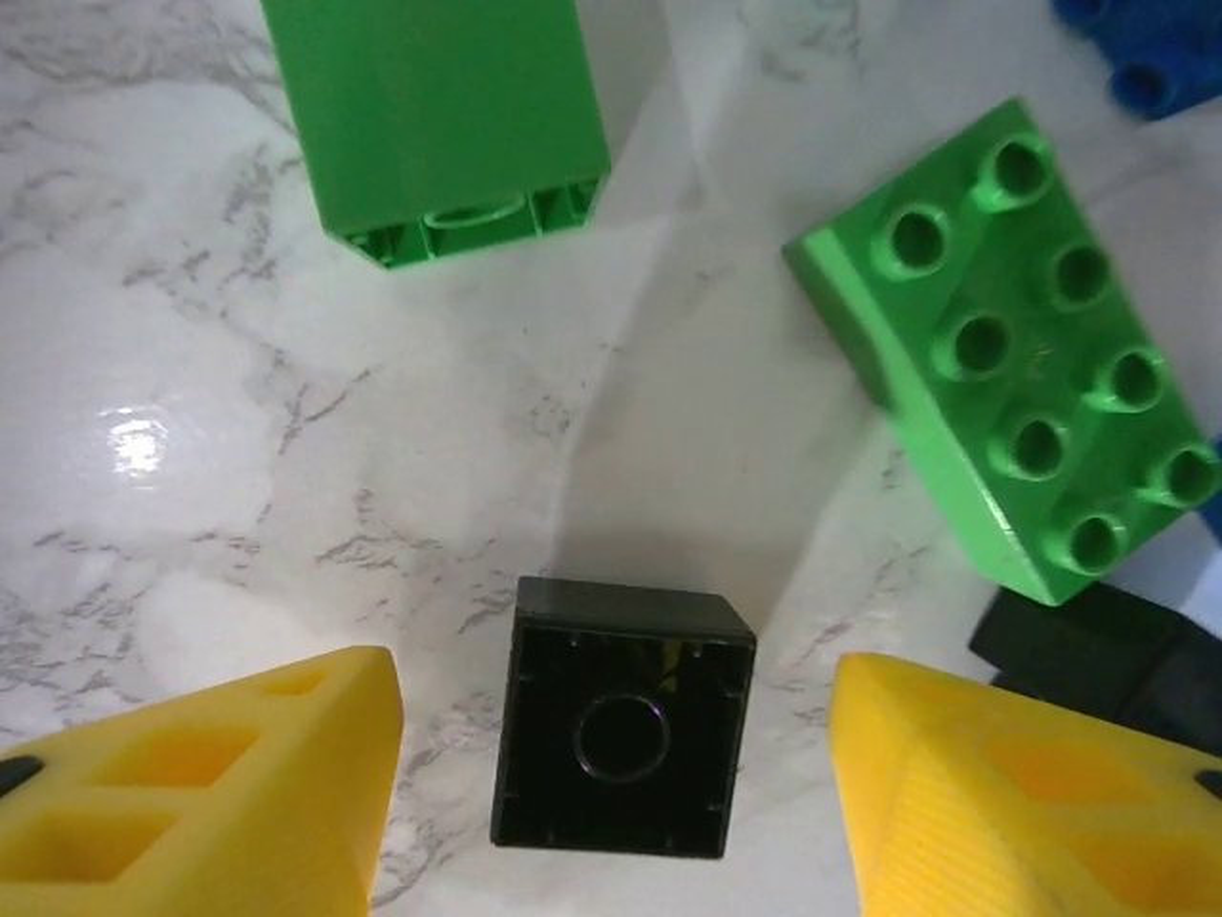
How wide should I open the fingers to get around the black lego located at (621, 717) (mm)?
32 mm
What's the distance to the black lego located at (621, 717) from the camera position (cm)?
10 cm
